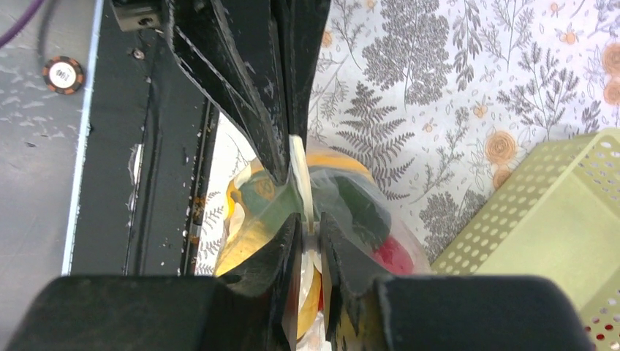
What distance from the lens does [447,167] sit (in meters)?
0.38

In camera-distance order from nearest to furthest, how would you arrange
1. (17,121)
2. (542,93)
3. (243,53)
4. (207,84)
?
(243,53)
(207,84)
(17,121)
(542,93)

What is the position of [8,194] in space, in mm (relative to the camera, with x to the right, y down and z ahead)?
(-334, 17, 343)

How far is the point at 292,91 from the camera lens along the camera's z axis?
125 mm

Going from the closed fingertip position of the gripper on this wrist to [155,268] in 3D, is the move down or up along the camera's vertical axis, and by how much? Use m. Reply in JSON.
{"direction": "down", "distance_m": 0.085}

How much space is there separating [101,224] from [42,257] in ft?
0.25

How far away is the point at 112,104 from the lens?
13.53 inches

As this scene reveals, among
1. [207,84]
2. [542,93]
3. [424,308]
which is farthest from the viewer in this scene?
[542,93]

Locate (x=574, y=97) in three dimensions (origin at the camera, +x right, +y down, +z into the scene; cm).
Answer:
(32.1, -10.0, 38.4)

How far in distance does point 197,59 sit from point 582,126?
0.46m

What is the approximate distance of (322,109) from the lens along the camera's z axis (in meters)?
0.36

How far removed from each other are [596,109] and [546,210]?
0.14 m

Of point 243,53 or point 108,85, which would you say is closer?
point 243,53

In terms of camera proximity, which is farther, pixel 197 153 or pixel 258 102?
pixel 197 153

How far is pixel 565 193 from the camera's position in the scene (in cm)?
38.8

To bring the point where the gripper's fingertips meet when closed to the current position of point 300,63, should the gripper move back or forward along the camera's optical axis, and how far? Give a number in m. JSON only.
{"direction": "back", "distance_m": 0.030}

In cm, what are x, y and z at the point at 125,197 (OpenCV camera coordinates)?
(-21.0, 2.0, 35.1)

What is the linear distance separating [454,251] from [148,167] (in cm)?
36.1

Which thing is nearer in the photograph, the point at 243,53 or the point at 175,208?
the point at 243,53

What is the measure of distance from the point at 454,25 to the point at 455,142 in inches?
5.40

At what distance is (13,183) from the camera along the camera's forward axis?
1.122ft

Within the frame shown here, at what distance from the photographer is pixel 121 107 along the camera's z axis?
13.56 inches

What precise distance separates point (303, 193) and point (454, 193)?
29.5cm

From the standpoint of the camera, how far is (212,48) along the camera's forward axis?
0.427 ft

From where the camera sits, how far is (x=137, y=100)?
0.34 meters

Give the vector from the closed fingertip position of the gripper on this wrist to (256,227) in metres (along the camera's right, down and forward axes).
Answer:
(-0.028, 0.006, 0.013)

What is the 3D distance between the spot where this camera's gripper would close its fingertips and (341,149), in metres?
0.23
